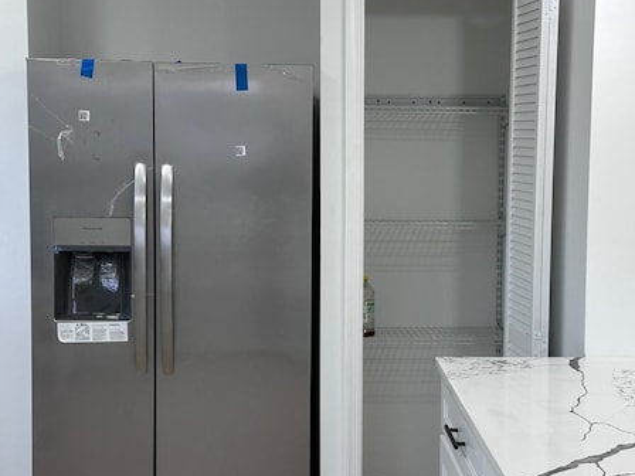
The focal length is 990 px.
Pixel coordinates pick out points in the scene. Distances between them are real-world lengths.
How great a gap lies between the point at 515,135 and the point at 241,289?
3.46 ft

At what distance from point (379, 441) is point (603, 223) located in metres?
1.65

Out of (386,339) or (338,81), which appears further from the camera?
(386,339)

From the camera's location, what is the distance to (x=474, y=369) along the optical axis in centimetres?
266

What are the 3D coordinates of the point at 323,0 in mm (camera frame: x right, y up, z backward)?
(21, 779, -3247)

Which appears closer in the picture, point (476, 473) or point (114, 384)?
point (476, 473)

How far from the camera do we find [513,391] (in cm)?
241

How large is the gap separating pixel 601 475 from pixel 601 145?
1289 millimetres

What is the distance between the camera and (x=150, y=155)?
3.20 meters

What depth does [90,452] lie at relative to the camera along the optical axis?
3.27 metres

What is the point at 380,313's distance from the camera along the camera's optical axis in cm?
409

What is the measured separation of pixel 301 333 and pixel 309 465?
46cm

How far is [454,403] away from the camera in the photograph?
248cm

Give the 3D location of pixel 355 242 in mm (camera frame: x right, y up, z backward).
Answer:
(126, -17, -3313)

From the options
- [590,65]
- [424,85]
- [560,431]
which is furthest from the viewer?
[424,85]

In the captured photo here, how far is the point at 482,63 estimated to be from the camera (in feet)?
13.1

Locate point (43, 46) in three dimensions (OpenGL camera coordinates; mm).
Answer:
(-999, 699, -3626)

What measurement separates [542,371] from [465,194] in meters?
1.50

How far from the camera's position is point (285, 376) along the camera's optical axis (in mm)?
3291

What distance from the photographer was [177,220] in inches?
127

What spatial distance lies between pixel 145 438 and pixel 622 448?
5.86 feet

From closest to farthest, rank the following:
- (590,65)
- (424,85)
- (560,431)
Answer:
1. (560,431)
2. (590,65)
3. (424,85)
